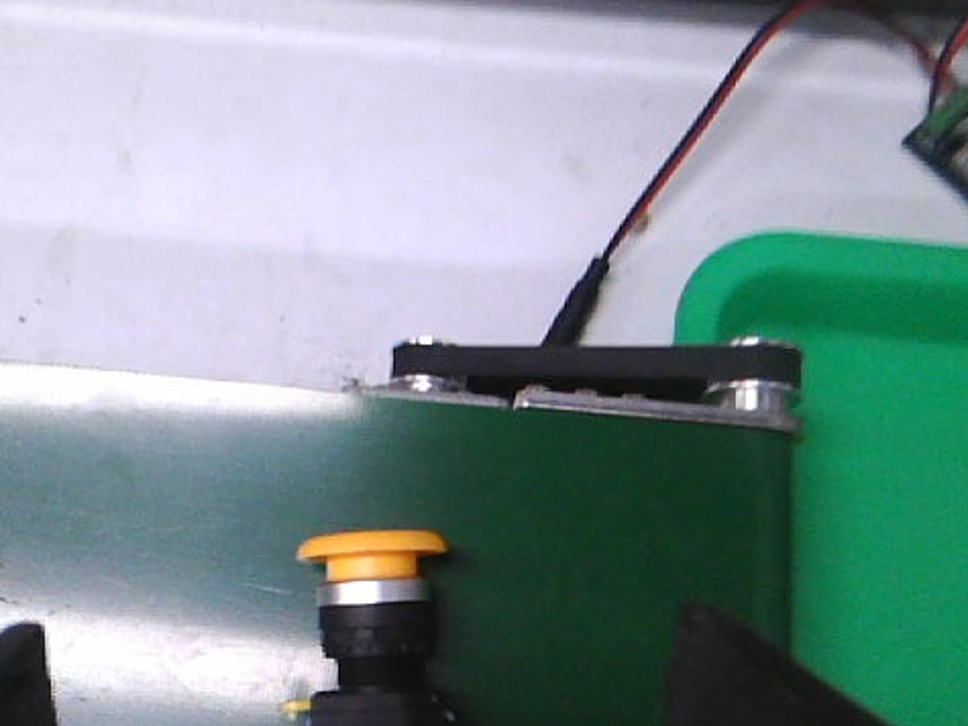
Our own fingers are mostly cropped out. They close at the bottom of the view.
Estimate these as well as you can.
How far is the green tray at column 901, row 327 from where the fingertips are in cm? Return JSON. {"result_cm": 29.5}
